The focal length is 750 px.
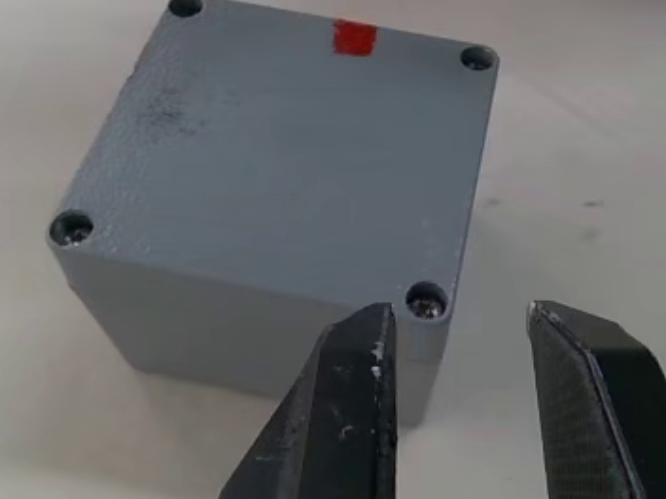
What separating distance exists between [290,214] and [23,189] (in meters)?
0.11

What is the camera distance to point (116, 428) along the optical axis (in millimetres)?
175

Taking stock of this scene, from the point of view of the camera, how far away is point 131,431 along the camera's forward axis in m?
0.17

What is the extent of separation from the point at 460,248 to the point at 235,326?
0.05 metres

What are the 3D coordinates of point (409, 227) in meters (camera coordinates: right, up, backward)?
(0.014, 0.004, -0.137)

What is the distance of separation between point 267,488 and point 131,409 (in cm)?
12.0

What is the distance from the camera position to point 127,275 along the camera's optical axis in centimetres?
13.7

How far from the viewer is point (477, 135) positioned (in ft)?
0.49

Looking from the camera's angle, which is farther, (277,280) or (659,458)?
(277,280)

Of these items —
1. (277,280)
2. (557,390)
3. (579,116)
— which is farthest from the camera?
(579,116)

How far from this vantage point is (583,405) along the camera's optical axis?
0.238 ft

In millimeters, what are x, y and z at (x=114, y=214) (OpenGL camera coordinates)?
(-40, 6, -140)

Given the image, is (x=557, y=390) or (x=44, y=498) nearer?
(x=557, y=390)

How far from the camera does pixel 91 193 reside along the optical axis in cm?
14.3

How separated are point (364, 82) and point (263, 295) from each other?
0.05 meters

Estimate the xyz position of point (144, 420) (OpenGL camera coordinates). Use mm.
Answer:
(-44, -40, -176)

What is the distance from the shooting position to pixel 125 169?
0.14 meters

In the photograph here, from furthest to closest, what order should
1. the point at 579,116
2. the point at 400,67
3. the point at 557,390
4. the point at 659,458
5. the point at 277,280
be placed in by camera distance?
the point at 579,116, the point at 400,67, the point at 277,280, the point at 557,390, the point at 659,458

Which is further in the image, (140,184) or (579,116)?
(579,116)

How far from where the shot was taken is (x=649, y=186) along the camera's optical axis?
210 millimetres

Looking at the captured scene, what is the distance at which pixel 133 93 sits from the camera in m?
0.15

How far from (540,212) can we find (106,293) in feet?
0.39

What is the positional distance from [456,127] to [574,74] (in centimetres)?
10.3
